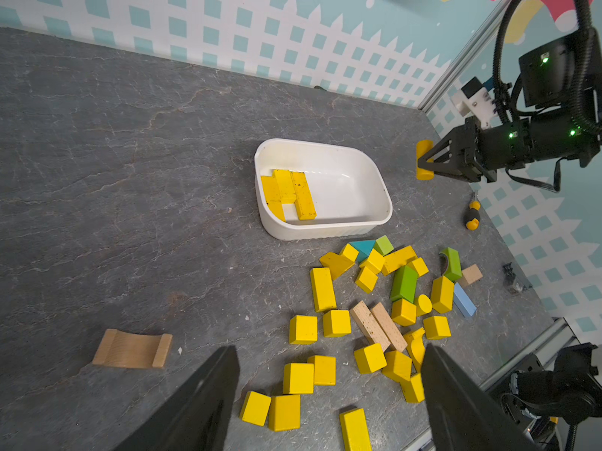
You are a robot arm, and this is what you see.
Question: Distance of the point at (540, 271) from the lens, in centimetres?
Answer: Approximately 61.8 centimetres.

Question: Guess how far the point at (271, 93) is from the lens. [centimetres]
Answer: Somewhere near 58.5 centimetres.

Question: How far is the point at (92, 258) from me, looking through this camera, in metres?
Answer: I'd estimate 0.324 metres.

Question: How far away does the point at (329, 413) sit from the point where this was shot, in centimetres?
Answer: 32.7 centimetres.

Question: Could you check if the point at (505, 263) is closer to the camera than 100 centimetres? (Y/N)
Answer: Y

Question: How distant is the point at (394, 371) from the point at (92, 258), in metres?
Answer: It comes to 0.408 metres.

